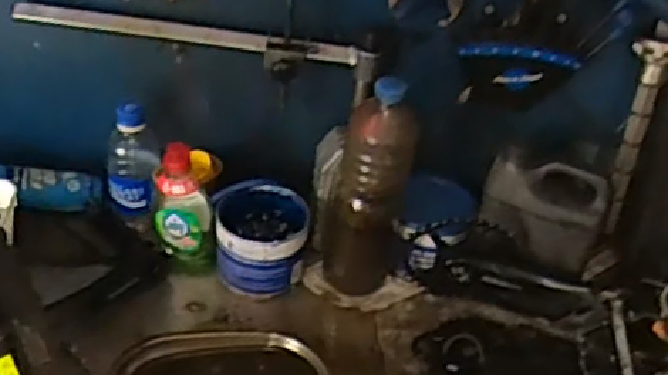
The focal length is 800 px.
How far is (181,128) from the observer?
38.37 inches

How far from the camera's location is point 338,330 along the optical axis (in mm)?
925

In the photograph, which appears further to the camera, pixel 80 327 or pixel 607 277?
pixel 607 277

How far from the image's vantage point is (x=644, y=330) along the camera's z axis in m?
0.840

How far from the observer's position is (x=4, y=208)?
2.842 ft

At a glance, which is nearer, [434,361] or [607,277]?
[434,361]

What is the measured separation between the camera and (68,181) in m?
0.950

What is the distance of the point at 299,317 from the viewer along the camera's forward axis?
92.5 centimetres

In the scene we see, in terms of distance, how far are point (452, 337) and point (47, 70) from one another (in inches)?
21.89

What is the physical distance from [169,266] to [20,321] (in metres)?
0.307

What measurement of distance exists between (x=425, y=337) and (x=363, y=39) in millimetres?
329

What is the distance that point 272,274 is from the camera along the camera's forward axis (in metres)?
0.886

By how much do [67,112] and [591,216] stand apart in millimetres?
619

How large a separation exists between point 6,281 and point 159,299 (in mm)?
306

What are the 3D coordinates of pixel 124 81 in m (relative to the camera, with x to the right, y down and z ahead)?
(-0.249, -0.126, 0.945)

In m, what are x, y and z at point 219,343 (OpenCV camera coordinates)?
(-0.116, 0.158, 0.805)

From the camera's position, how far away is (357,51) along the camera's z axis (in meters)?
0.859

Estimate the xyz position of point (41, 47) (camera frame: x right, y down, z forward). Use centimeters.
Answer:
(-33.5, -16.0, 91.1)

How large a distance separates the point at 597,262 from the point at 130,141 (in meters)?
0.585

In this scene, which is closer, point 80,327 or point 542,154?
point 80,327

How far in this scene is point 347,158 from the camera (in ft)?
2.735
